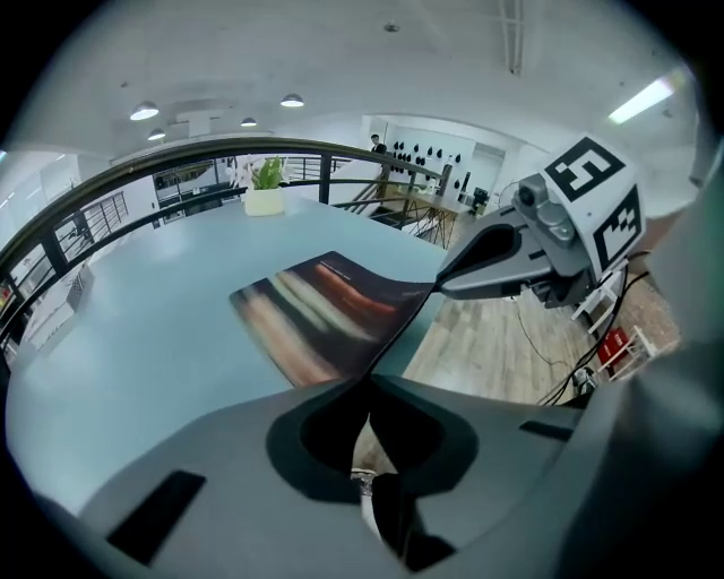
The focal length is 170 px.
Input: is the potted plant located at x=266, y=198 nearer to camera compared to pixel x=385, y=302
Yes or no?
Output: No.
